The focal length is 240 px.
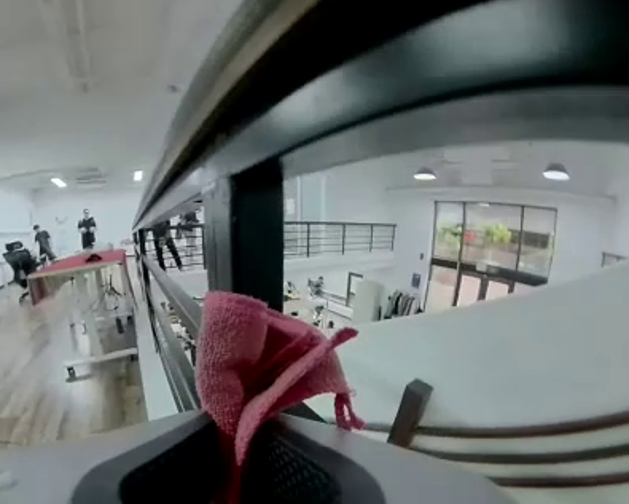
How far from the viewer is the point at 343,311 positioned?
7893mm

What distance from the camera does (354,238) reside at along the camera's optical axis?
626.1 centimetres

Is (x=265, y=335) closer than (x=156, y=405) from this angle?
Yes

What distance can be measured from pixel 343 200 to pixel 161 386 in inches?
220.39

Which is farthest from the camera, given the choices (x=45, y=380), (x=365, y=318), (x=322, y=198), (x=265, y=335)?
(x=365, y=318)

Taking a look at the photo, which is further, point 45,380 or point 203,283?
point 203,283

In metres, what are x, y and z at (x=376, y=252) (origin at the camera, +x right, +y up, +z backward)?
(1.692, -0.004, -6.791)

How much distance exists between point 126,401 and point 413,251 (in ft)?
23.49

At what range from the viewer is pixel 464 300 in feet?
19.95

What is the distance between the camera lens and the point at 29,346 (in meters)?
0.99

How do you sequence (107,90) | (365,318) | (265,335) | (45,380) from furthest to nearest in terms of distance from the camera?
(365,318)
(107,90)
(45,380)
(265,335)

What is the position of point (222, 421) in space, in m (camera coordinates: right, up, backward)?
(-0.035, -0.071, -0.079)

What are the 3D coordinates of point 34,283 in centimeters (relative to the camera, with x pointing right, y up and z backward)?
(-149.0, -9.5, -72.4)

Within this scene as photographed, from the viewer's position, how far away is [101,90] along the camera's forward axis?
2280 millimetres

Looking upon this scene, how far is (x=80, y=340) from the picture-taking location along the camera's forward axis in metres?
1.25

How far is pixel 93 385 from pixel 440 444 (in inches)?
85.16

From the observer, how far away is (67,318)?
1.59m

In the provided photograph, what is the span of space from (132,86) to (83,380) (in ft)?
12.72

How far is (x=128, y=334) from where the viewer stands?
1.42 meters

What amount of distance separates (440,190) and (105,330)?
7.05 metres

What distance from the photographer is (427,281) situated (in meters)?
6.61

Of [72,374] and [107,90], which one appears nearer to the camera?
[72,374]

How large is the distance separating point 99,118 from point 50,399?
3.70 m
